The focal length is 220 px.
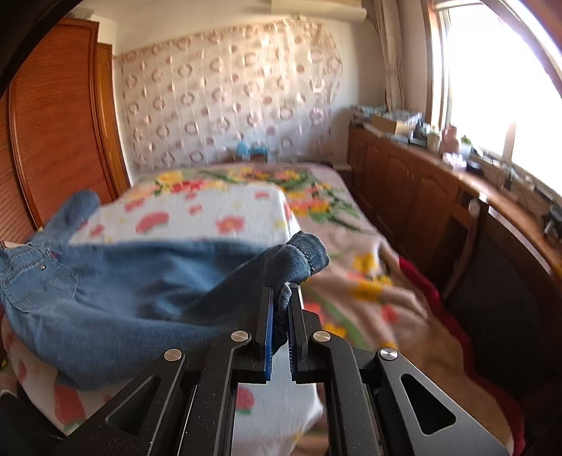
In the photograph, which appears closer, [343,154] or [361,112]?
[361,112]

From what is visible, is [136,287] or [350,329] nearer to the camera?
[136,287]

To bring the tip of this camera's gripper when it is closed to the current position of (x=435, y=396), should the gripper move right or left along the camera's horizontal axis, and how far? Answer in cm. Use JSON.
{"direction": "right", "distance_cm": 4.7}

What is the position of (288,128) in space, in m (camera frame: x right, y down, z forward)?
(0.085, -1.017, 1.838)

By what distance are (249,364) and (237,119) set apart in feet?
6.855

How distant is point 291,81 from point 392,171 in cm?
117.0

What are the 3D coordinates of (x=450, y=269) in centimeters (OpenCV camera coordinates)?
(98.2, 16.8, 98.5)

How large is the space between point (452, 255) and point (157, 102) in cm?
257.9

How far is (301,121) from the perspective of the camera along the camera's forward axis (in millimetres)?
1793

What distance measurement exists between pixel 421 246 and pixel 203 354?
1.296 m

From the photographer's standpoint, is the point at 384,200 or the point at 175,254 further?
the point at 384,200

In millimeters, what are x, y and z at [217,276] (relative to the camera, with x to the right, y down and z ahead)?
(-77, 45, 266)

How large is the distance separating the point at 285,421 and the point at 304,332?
0.130 meters

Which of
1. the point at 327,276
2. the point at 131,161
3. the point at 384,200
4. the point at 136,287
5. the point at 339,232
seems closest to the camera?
the point at 136,287

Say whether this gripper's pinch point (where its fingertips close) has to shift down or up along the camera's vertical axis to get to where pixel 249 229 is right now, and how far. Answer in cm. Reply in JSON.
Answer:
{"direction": "up", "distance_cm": 5.4}

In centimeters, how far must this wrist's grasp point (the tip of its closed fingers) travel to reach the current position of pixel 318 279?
45.4

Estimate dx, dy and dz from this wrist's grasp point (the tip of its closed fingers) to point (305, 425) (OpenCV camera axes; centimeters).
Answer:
(2.1, 12.2, 1.0)

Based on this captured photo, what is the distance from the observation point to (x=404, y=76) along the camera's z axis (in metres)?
1.251

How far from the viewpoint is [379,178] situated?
1466mm

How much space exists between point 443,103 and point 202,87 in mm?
1995

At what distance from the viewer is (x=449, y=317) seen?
1.365 ft

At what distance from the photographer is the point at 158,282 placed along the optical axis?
24.3 centimetres

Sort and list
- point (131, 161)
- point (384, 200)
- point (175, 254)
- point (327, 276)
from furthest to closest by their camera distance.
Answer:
point (131, 161) → point (384, 200) → point (327, 276) → point (175, 254)

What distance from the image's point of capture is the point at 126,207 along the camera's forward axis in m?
0.457

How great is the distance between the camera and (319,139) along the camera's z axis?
74.52 inches

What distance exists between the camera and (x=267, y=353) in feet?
0.242

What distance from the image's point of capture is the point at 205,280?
10.07 inches
